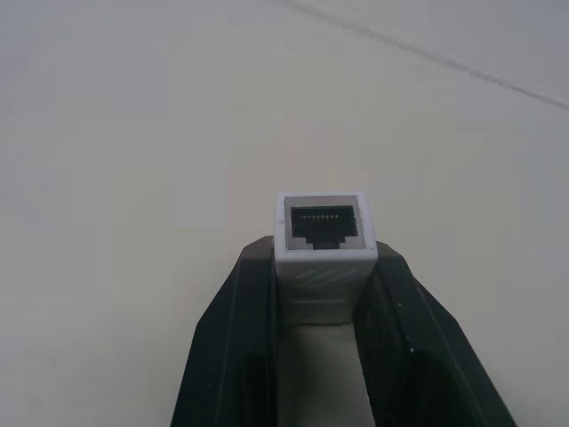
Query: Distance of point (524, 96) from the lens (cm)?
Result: It's 16.7 centimeters away.
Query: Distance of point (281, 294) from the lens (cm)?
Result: It's 7.9 centimeters away.
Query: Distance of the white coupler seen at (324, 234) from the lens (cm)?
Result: It's 7.5 centimeters away.
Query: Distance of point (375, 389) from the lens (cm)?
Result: It's 7.1 centimeters away.
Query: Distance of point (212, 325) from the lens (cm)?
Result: It's 6.3 centimeters away.
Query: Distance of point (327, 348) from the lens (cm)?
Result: It's 8.7 centimeters away.
